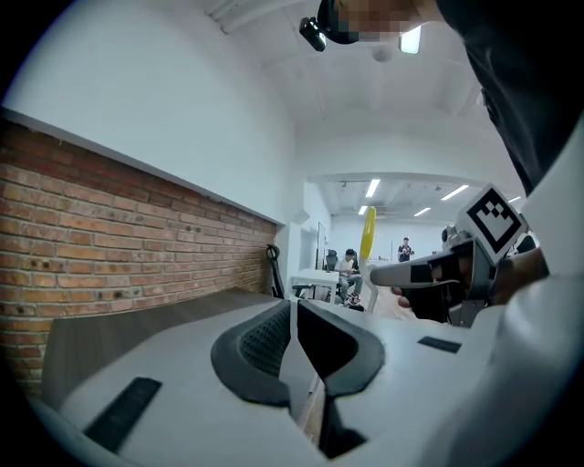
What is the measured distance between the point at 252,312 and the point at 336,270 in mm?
2596

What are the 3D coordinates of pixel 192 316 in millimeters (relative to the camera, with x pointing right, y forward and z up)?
(-494, 525, -407)

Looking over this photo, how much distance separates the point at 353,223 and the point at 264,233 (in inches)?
168.70

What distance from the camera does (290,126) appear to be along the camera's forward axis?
1730 millimetres

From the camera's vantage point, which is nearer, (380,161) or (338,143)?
(380,161)

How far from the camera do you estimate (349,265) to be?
9.519ft

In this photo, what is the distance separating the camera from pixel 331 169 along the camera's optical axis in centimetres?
168.9

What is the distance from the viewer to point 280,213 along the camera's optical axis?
5.140 ft

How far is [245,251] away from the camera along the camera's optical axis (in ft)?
3.98

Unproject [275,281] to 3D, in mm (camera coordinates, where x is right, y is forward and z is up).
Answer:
(-158, 1183, -432)

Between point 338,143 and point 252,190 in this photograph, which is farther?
point 338,143

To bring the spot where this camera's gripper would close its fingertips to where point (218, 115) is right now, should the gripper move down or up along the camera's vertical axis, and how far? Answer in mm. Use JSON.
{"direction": "up", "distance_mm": 806}

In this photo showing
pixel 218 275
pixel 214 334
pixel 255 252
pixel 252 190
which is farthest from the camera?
pixel 255 252

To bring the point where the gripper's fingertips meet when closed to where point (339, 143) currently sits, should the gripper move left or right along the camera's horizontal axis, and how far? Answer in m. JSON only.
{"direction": "right", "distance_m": 0.651}

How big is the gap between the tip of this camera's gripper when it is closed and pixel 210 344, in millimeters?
541

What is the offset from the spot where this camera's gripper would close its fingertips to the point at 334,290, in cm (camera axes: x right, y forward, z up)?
(50.1, 146.5, -65.1)

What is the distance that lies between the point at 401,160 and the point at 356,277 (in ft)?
7.80

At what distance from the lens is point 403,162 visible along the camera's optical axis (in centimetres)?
136.8

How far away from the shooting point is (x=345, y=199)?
4.49m

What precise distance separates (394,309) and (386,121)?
3285 mm

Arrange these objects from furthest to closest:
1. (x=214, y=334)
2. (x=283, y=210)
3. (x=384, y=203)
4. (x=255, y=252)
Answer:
(x=384, y=203), (x=283, y=210), (x=255, y=252), (x=214, y=334)

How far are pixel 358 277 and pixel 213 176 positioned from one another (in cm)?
308.4

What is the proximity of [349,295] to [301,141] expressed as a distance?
318.2cm

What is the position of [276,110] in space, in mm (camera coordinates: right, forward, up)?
(-200, 1312, 1461)

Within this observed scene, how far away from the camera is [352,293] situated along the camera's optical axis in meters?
2.76

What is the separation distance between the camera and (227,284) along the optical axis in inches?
39.42

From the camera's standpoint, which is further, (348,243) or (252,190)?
(348,243)
